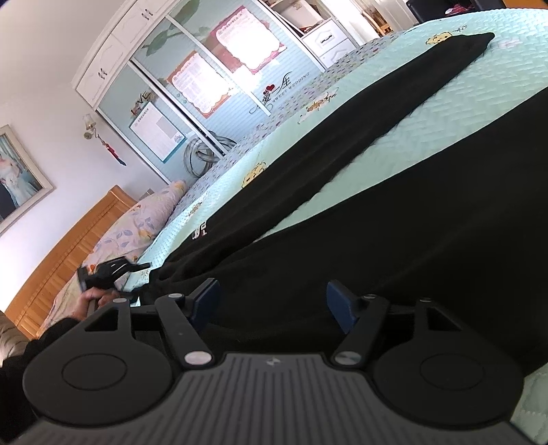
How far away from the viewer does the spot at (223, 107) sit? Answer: ~2.35 meters
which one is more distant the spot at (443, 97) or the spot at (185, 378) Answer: the spot at (443, 97)
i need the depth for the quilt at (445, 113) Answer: ~0.21 meters
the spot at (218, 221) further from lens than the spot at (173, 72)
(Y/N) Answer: N
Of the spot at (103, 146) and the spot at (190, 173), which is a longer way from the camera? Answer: the spot at (190, 173)
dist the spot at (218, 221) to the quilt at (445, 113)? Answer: ~0.42 meters
